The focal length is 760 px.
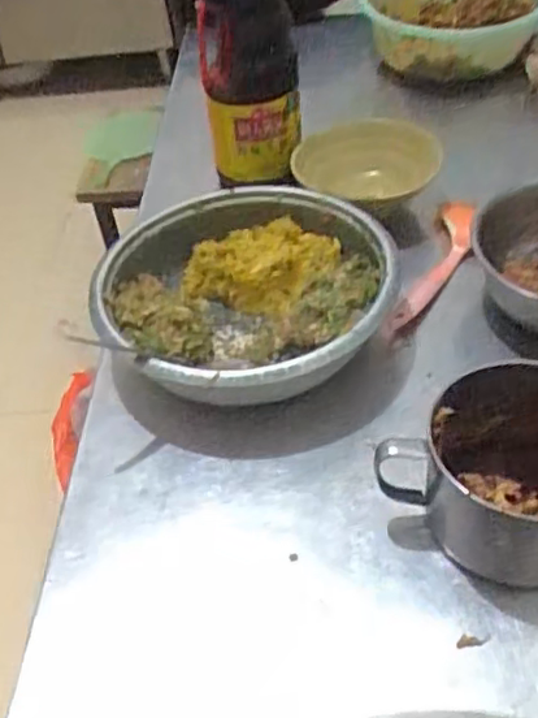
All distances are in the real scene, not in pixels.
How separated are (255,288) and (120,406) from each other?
0.187 metres

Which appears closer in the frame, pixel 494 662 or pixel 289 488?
pixel 494 662

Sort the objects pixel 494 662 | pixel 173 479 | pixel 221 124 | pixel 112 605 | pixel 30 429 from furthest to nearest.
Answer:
pixel 30 429 > pixel 221 124 > pixel 173 479 > pixel 112 605 > pixel 494 662

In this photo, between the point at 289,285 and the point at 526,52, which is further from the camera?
the point at 526,52

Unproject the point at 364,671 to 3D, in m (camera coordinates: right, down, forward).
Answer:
(0.068, 0.221, 0.534)

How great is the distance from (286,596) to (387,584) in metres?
0.078

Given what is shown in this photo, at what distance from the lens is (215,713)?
53.7 centimetres

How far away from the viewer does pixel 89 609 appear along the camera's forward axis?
602 mm

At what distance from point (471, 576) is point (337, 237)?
0.383 m

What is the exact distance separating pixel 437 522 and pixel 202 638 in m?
0.201

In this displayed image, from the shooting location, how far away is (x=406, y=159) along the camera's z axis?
3.020 feet

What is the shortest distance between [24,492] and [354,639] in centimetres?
135.6

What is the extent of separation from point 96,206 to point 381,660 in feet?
4.280

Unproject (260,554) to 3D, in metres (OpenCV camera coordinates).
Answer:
(-0.007, 0.155, 0.602)

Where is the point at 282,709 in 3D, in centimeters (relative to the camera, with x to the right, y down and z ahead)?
(1.0, 24.7, 53.1)

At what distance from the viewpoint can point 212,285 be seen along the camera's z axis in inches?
32.16

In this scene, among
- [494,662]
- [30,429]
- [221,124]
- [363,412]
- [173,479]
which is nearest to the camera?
[494,662]

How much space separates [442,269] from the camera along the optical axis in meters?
0.809

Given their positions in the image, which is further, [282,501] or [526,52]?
[526,52]

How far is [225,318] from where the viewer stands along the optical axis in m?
0.825

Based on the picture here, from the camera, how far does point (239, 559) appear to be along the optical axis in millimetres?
603

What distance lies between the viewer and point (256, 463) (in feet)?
2.190

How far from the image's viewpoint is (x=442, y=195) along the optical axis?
105.2 cm
